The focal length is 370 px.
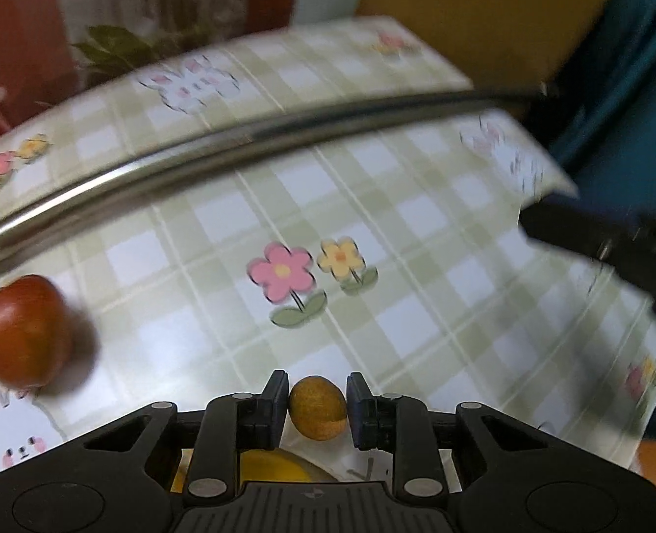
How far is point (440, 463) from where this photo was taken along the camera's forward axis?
0.065 metres

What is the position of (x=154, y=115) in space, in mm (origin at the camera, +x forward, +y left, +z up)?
(263, 143, 129)

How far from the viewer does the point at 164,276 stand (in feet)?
0.665

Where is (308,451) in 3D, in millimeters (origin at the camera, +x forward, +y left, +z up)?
(176, 10, -97)

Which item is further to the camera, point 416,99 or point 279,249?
point 416,99

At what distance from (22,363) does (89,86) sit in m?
0.484

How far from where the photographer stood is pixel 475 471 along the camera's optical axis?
6.9 cm

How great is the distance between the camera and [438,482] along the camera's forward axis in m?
0.059

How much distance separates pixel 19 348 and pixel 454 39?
0.572 metres

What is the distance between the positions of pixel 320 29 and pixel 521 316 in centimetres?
38.4

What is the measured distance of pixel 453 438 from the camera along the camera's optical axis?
3.50 inches

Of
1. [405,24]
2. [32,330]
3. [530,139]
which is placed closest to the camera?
[32,330]

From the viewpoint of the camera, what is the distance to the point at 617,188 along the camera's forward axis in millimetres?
417

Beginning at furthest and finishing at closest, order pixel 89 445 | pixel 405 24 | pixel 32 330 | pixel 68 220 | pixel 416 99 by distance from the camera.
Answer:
pixel 405 24 → pixel 416 99 → pixel 68 220 → pixel 32 330 → pixel 89 445

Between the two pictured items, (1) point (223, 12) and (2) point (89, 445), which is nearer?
(2) point (89, 445)

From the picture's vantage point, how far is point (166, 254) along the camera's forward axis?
20.9cm

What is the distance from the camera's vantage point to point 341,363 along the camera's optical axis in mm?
202

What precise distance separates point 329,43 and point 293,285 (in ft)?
0.997

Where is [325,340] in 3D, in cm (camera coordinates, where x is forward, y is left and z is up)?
(20.6, 0.1, -4.2)

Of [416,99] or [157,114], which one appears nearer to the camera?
[157,114]

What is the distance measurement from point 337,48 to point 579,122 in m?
0.428

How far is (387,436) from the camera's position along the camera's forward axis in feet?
0.319

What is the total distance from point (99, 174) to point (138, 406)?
14.5 centimetres
